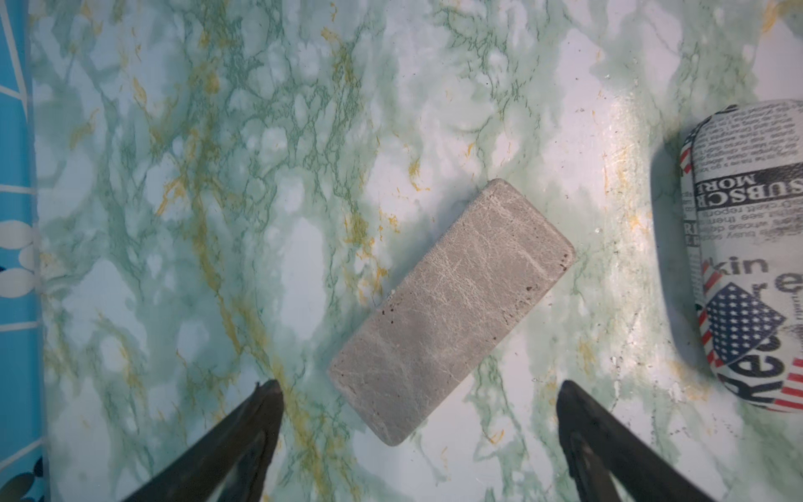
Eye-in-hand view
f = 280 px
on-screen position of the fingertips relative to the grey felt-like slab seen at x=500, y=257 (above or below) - Below.
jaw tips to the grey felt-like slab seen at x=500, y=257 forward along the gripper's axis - 8.1 cm.
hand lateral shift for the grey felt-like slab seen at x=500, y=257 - Right by 5.0 cm.
